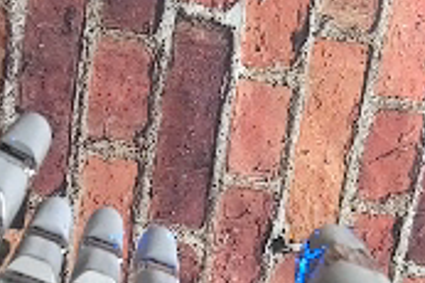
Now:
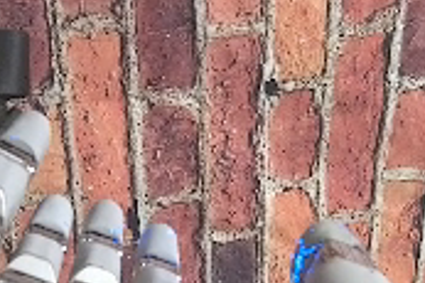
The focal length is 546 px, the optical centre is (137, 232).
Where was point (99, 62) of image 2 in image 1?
[112, 185]
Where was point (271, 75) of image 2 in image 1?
[280, 232]
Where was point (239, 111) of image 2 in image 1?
[243, 261]
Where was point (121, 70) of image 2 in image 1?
[133, 196]
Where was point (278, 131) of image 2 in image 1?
out of view
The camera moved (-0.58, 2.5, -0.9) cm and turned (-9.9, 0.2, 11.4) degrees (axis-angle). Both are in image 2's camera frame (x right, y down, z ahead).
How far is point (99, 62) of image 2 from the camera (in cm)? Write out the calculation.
In image 1: (112, 185)
Lens distortion: small, but non-square pixels can throw off triangulation
Estimated depth ≈ 52.3 cm
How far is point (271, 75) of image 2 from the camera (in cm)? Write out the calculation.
In image 1: (280, 232)
Lens distortion: small, but non-square pixels can throw off triangulation
Estimated depth ≈ 55.2 cm
